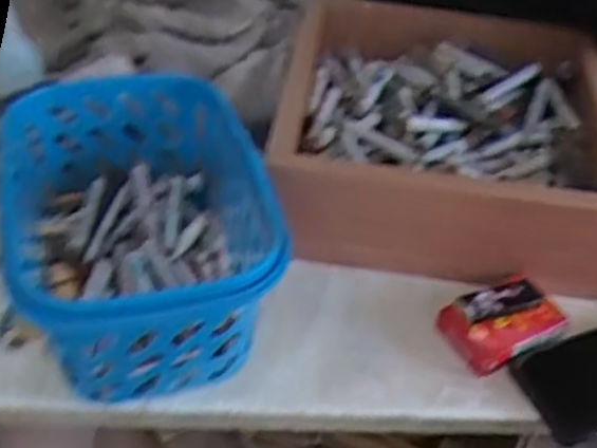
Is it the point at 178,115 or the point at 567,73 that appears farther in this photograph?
the point at 567,73

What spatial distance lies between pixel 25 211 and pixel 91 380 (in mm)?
145

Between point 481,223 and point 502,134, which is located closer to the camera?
point 481,223

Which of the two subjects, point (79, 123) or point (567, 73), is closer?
point (79, 123)

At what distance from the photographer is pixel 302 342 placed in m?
0.55

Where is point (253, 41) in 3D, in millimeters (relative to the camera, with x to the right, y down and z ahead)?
(-44, -175, 714)

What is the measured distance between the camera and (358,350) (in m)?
0.55

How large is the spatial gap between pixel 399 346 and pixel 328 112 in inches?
8.30

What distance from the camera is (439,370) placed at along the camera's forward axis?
0.55 metres

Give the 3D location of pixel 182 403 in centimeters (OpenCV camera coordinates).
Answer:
(-8.1, 12.4, 51.7)

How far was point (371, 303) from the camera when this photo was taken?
586 millimetres

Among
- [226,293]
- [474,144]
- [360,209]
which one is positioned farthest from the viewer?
[474,144]

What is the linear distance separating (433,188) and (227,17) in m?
0.30

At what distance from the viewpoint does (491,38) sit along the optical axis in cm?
80.2

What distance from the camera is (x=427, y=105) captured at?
2.242 ft

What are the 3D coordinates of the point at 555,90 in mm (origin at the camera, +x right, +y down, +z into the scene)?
(242, -126, 695)

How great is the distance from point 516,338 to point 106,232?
0.32 m

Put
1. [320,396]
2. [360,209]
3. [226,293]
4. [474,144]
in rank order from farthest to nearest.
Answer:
[474,144] > [360,209] > [320,396] > [226,293]

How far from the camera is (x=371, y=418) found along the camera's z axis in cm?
52.4

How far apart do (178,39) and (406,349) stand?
37.0 centimetres

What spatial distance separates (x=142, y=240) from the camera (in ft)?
1.88

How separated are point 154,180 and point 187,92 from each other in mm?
81

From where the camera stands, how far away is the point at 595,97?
732 millimetres
